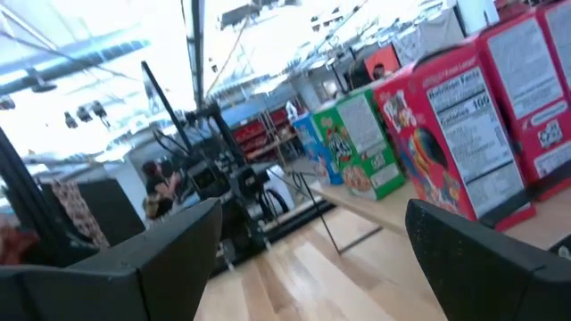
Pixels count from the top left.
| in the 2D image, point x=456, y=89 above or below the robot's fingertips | above |
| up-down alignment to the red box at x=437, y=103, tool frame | 28 millimetres up |
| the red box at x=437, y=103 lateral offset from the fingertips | 80 millimetres to the right |
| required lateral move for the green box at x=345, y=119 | right |
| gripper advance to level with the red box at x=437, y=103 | 83 millimetres |
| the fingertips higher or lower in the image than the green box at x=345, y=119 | lower |
